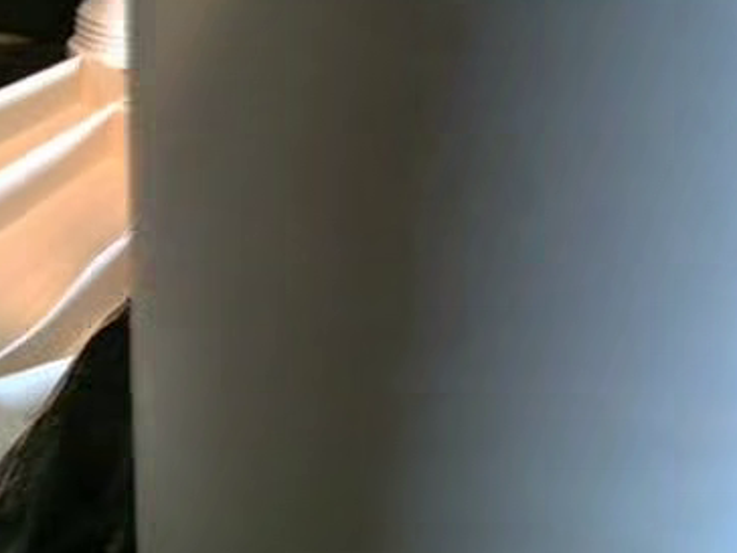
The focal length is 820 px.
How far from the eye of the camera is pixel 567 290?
0.169 ft

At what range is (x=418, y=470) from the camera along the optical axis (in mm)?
57

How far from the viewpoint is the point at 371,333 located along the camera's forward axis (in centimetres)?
5.3

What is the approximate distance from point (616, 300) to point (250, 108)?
0.025m

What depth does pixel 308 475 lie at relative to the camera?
2.29 inches

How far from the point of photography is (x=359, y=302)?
0.053 m

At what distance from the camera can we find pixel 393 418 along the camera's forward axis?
0.182 feet

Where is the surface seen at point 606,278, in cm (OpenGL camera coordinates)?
(1.4, 0.0, -5.1)

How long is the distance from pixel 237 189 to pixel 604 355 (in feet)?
0.084

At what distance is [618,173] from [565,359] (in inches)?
0.48

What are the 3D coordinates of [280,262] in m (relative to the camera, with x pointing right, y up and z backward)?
(-0.006, 0.001, -0.053)

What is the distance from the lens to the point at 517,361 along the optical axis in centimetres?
5.3

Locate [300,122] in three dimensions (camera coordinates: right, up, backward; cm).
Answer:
(-0.4, 0.9, -4.9)

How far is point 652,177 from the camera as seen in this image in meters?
0.049

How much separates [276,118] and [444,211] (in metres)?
0.012

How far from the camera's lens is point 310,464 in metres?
0.058

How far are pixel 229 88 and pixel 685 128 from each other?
27mm
